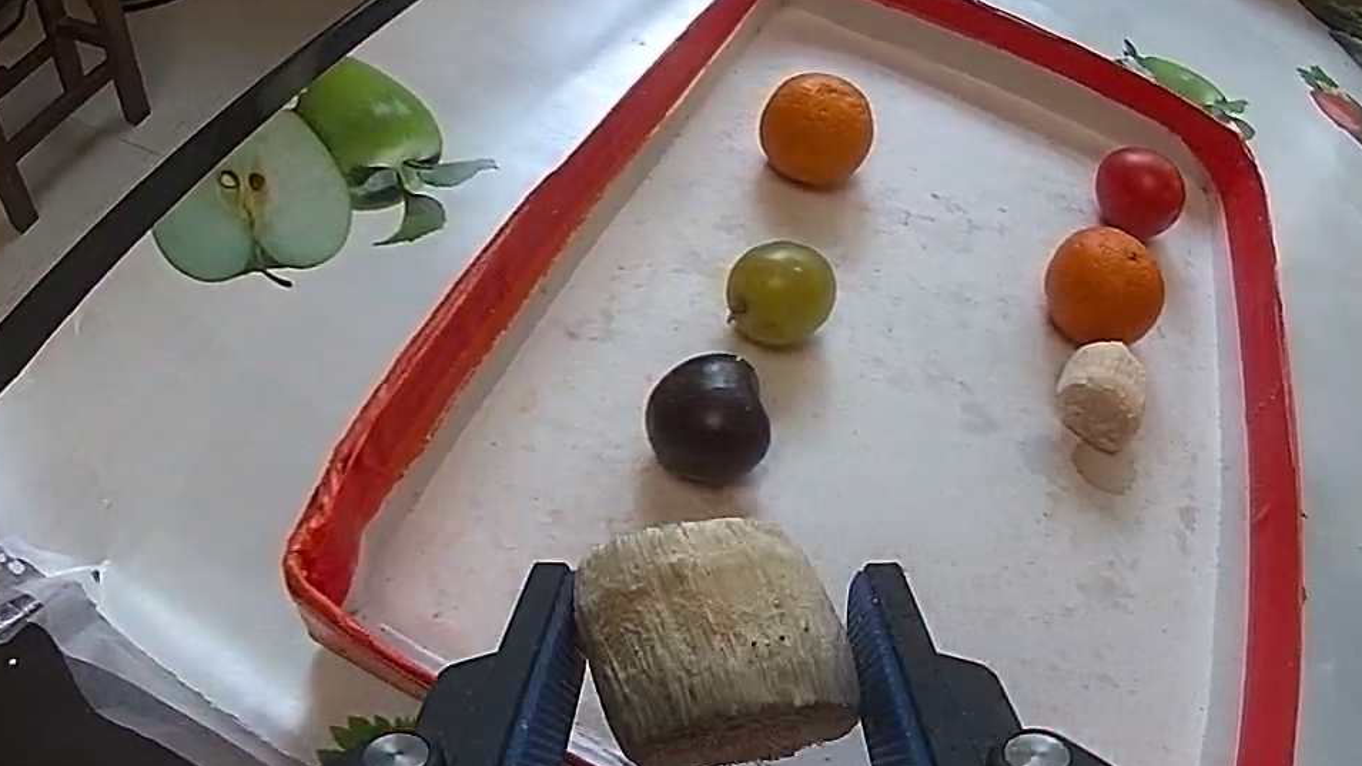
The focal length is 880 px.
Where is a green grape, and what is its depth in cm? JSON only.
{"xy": [785, 284], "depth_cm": 21.2}
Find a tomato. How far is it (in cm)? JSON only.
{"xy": [1141, 194], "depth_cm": 26.8}
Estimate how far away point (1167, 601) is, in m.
0.199
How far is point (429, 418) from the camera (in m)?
0.181
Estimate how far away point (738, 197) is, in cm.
26.0
